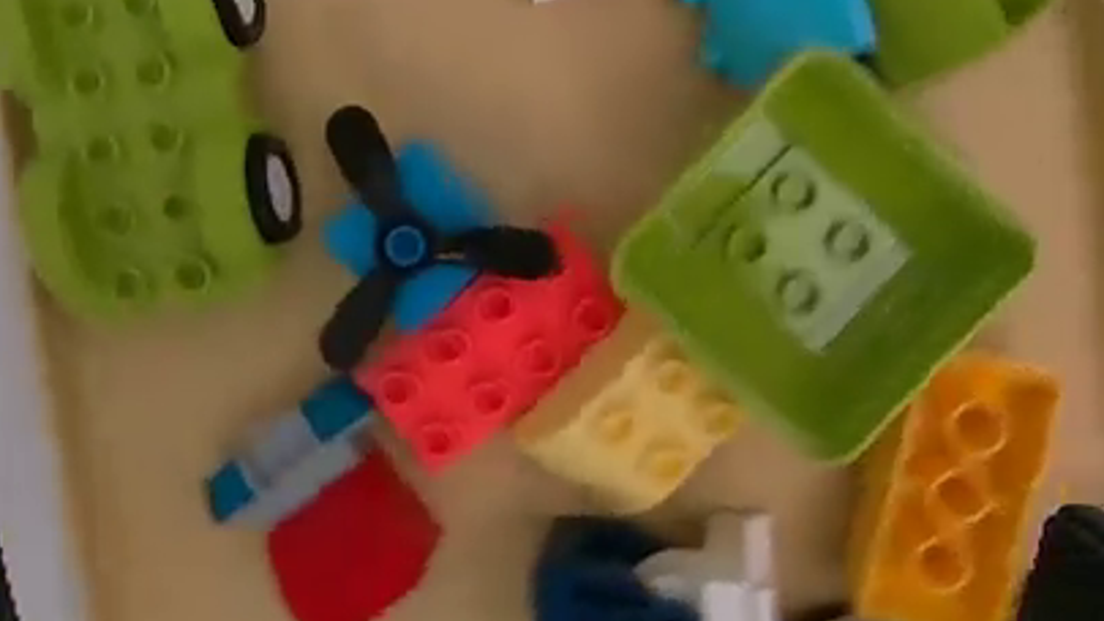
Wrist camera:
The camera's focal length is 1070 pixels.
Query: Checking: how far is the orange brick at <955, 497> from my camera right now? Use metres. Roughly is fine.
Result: Around 0.24 metres
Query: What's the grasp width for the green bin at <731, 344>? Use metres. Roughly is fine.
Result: Around 0.07 metres
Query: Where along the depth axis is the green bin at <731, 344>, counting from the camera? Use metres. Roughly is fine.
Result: Around 0.23 metres
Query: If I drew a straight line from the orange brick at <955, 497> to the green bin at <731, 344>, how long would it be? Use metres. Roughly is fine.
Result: Around 0.07 metres
